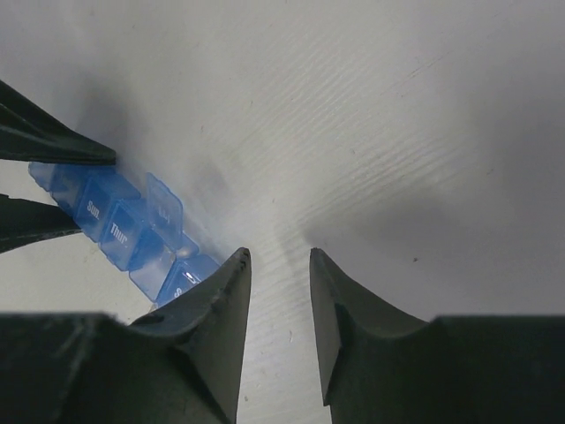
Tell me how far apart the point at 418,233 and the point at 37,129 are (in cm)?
21.3

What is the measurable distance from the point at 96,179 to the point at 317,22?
155 millimetres

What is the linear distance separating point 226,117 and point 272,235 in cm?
6.9

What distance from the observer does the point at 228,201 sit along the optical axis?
0.194m

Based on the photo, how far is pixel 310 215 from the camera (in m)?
0.172

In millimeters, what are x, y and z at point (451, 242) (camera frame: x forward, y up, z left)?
(144, -12, -71)

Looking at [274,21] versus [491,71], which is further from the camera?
[274,21]

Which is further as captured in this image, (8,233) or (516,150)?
(8,233)

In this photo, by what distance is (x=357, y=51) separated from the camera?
15.2 centimetres

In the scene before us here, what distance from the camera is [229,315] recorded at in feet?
0.269

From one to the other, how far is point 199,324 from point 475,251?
119mm

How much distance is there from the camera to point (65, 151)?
0.195 meters

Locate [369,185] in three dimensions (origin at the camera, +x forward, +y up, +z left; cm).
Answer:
(15.7, 1.3, -3.9)

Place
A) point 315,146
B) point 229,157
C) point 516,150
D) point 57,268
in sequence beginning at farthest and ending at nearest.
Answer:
1. point 57,268
2. point 229,157
3. point 315,146
4. point 516,150

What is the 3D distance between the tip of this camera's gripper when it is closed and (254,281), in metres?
0.049

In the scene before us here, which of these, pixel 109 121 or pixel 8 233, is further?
pixel 109 121

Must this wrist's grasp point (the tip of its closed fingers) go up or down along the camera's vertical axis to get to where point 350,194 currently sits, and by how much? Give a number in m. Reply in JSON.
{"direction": "up", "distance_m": 0.027}

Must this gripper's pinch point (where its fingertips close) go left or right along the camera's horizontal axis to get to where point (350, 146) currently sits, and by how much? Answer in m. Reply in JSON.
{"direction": "right", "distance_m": 0.032}

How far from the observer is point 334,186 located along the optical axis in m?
0.165

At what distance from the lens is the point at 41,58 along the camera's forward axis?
25.6cm

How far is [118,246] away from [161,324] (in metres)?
0.156

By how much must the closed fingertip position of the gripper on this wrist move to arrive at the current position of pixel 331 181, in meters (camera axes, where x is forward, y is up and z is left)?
(0.016, 0.033, -0.024)

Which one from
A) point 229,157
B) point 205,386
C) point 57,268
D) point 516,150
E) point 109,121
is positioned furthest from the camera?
point 57,268

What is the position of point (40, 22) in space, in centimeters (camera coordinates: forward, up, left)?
(25.2, 14.2, 18.0)

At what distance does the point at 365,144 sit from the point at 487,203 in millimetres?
56

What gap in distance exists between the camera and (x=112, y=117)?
229 mm

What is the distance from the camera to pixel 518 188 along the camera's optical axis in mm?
131
